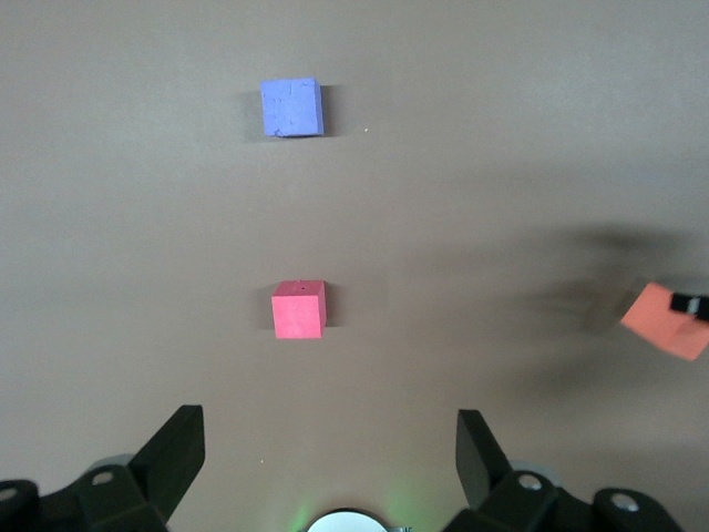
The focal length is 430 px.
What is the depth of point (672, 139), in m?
0.522
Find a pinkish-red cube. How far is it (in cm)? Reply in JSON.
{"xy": [296, 299], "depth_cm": 54.0}
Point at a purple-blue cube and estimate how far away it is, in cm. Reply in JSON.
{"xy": [291, 100], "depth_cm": 47.4}
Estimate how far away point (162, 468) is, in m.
0.119
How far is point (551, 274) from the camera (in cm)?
57.6
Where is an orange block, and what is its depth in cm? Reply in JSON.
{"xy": [668, 329], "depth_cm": 50.3}
